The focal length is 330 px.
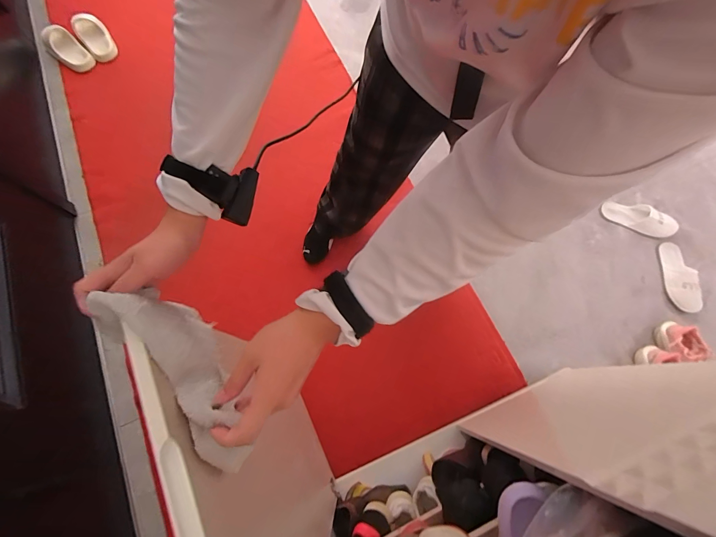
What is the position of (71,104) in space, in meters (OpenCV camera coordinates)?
(-1.205, -0.691, 1.410)

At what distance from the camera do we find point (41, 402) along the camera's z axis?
887 millimetres

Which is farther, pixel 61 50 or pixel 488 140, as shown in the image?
pixel 61 50

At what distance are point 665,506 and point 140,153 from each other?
182.3 centimetres

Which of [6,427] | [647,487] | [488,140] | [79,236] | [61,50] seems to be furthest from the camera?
[61,50]

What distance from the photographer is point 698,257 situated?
1255mm

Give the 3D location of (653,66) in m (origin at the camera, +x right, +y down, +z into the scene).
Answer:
(0.143, -0.097, 0.162)

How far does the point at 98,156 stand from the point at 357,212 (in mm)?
1144

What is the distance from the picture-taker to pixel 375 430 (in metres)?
1.035

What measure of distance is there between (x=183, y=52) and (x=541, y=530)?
0.707 m

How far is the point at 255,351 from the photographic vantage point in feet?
1.035

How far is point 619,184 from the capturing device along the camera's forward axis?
8.47 inches

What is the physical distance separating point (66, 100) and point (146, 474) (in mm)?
1517

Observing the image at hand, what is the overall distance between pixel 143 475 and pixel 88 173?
3.666 feet

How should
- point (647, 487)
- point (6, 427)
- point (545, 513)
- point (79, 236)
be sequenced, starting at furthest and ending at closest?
1. point (79, 236)
2. point (6, 427)
3. point (545, 513)
4. point (647, 487)

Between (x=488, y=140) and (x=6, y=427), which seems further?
(x=6, y=427)

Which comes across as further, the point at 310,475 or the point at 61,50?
the point at 61,50

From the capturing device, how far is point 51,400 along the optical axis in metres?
0.922

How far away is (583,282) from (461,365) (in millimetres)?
542

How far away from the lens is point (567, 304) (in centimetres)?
116.4

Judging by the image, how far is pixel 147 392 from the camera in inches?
11.97

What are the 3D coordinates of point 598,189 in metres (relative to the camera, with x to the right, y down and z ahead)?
(0.158, -0.052, 0.220)

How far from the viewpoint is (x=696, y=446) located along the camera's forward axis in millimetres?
394
